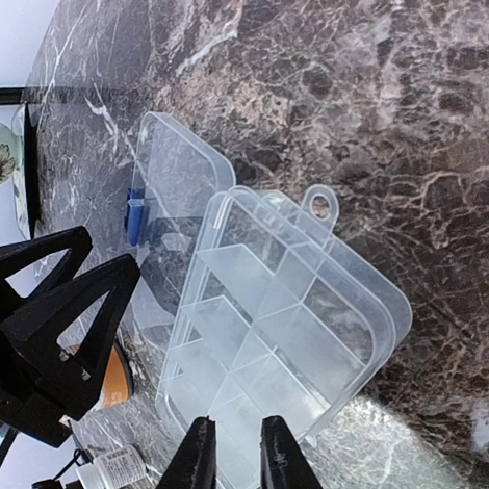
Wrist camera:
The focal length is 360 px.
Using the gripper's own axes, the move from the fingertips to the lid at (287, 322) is 15 mm right, 20 mm up and 27 mm forward.
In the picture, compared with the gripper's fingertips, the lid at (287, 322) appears higher.
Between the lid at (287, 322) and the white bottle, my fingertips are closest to the lid.
